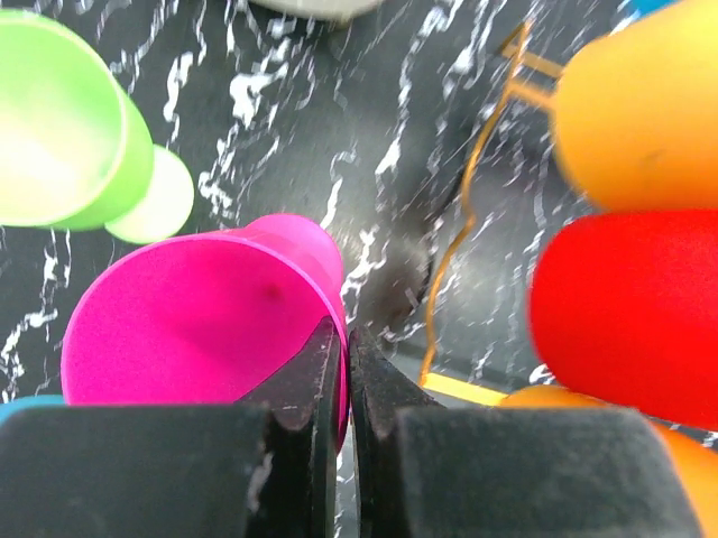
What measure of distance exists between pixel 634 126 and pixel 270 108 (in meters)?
0.268

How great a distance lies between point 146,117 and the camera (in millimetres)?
334

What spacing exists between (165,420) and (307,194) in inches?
12.96

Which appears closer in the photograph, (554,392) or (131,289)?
(131,289)

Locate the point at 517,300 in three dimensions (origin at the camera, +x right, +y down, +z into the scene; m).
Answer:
(0.145, 0.025, 0.382)

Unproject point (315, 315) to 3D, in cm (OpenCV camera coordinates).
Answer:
(-1.3, 1.6, 16.1)

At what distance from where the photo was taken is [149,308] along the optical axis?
13.7cm

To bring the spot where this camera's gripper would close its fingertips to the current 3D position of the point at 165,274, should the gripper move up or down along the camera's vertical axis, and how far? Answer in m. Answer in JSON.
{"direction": "up", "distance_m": 0.018}

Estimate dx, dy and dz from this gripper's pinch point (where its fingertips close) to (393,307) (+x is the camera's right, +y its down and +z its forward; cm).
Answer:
(3.7, 1.1, 21.5)

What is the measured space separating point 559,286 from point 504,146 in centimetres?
24.5

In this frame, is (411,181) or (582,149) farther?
(411,181)

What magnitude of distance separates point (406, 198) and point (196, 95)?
0.607ft

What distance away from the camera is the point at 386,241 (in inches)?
14.30

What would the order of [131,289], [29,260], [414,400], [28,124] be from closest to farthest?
[414,400] → [131,289] → [28,124] → [29,260]

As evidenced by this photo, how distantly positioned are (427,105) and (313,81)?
0.097 meters

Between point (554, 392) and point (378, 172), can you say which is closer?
point (554, 392)

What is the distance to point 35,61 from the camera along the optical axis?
196mm

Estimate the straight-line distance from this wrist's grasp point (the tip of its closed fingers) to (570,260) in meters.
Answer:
0.093

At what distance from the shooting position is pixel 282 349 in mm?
169

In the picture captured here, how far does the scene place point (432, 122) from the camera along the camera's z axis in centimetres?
37.0

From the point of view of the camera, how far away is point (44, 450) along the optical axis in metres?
0.032

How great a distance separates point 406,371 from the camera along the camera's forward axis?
36.6cm

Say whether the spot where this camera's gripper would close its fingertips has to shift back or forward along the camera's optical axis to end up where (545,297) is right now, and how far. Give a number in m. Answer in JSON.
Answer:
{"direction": "forward", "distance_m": 0.027}

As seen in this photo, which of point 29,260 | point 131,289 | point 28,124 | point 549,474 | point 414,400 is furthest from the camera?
point 29,260

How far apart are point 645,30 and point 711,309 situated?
0.100 m

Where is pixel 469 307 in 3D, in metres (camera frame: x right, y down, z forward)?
(0.101, 0.030, 0.375)

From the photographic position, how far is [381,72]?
36.3 cm
